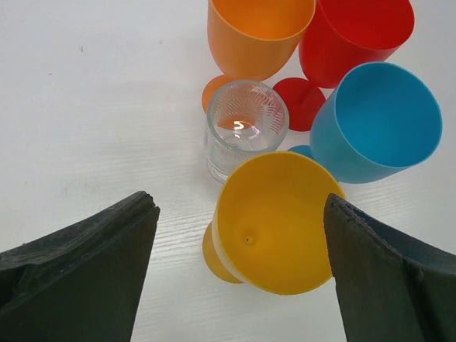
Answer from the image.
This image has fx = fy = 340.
Tell me: right or left, which way does the red cup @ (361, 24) have to move to be centred across the width of the photo? Left
If the robot picked up the red cup, which horizontal direction would it need to carry it to reach the orange goblet? Left
